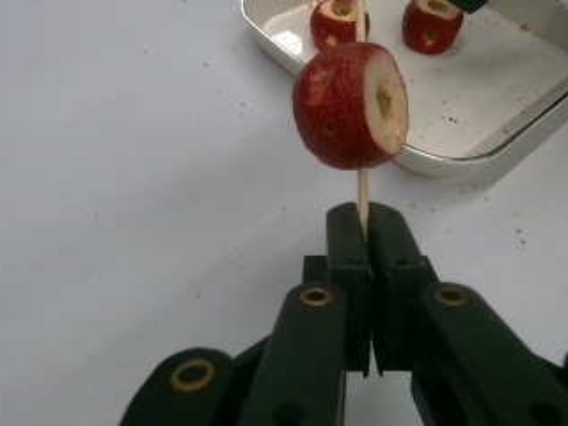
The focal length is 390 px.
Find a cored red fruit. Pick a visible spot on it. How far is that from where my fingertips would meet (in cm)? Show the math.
Where the fingertips would meet: at (356, 235), depth ≈ 11.2 cm
Cored red fruit: at (348, 89), depth ≈ 7.1 cm
Forward = object depth - fingertip depth = 7.1 - 11.2 = -4.1 cm
Right of the fingertips ≈ -0.5 cm
Down from the fingertips ≈ -2.9 cm
Distance = √(forward² + right² + down²) = √((-4.1)² + (-0.5)² + (-2.9)²) = 5.0 cm
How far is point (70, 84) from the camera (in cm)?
17.6
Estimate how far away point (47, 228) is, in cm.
13.6
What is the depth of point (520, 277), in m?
0.14
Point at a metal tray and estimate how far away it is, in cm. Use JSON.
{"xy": [494, 93], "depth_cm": 18.8}
